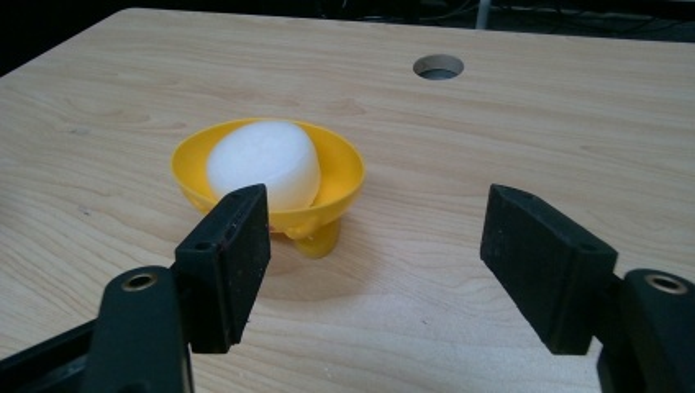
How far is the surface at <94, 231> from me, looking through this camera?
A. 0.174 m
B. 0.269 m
B. 0.269 m
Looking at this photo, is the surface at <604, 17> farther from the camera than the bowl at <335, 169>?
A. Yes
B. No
A. Yes
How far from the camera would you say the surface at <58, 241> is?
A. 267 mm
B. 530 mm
A. 267 mm
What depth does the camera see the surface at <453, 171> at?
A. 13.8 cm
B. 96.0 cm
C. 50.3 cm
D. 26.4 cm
D. 26.4 cm
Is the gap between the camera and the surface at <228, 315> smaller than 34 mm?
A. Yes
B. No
B. No
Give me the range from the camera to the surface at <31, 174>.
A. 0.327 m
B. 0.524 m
A. 0.327 m
